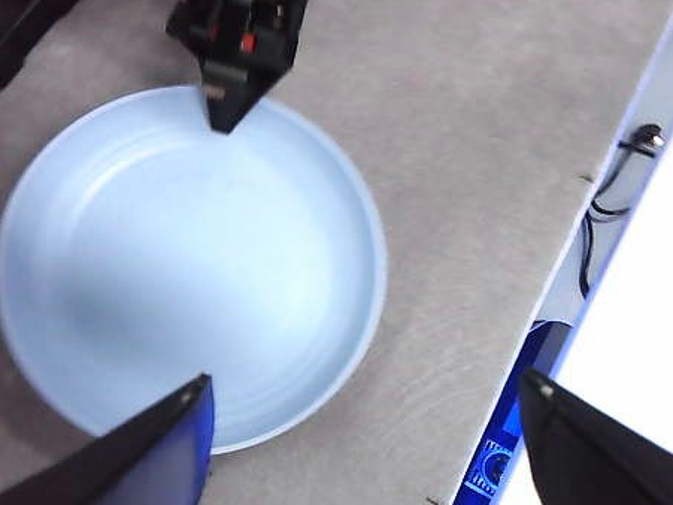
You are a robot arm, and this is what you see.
distance camera to the spot at pixel (261, 353): 37.4 cm
the spot at pixel (261, 196) z distance from camera: 40.3 cm
dist the spot at pixel (261, 196) to the spot at pixel (469, 336): 14.6 cm
the spot at pixel (236, 142) depth from viewpoint: 40.6 cm
the spot at pixel (78, 263) depth (from camera): 39.1 cm
farther from lens, the spot at pixel (320, 38) or the spot at pixel (670, 381): The spot at pixel (320, 38)
the spot at pixel (469, 336) depth from viewpoint: 38.5 cm
the spot at pixel (78, 263) distance from the spot at pixel (261, 353): 11.7 cm
